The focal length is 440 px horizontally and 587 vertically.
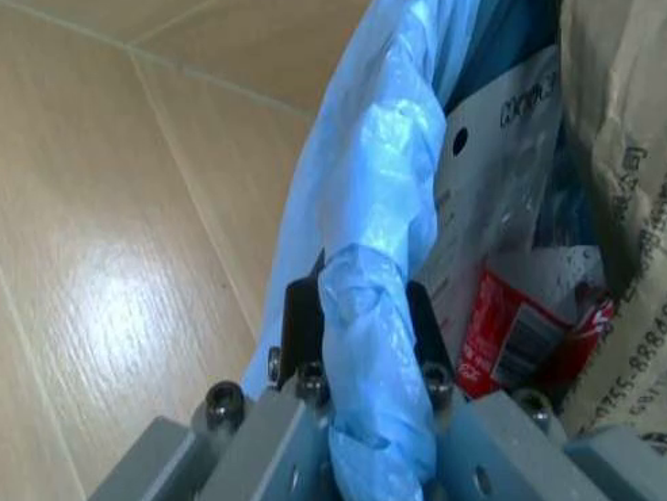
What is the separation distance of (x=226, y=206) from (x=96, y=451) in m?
0.166

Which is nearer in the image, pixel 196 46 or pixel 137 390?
pixel 137 390

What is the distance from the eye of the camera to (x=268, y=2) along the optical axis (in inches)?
16.15

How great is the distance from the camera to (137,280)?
0.333 m

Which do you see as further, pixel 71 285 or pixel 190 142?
pixel 190 142

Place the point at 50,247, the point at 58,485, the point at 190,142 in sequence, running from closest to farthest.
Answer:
the point at 58,485 → the point at 50,247 → the point at 190,142

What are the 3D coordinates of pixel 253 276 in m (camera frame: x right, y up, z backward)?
(-0.064, -0.016, -0.352)

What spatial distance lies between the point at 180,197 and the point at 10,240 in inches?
4.99

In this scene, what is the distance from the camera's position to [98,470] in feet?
0.982

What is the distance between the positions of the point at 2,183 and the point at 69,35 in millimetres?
109

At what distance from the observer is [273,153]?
378mm

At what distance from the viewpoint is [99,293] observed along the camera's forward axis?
32.5 centimetres

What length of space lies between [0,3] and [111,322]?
22.8cm

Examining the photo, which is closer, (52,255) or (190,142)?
(52,255)

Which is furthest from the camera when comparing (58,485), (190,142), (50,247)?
(190,142)

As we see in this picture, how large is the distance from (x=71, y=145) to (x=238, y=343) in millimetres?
180

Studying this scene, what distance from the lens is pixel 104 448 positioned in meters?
0.303

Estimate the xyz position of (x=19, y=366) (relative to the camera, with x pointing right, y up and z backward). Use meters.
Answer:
(-0.224, -0.062, -0.303)

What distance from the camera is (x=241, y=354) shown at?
1.108 feet

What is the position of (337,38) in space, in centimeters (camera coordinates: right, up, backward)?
(0.4, 14.7, -41.6)

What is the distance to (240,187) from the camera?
0.366 m

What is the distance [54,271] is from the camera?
322 millimetres

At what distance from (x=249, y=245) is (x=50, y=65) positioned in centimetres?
19.9
